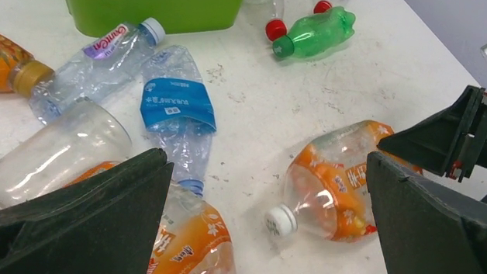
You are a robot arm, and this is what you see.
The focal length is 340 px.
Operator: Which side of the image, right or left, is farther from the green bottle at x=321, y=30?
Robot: left
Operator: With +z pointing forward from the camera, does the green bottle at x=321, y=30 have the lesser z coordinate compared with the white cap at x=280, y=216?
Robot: no
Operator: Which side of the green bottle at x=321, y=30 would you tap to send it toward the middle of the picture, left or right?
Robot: right
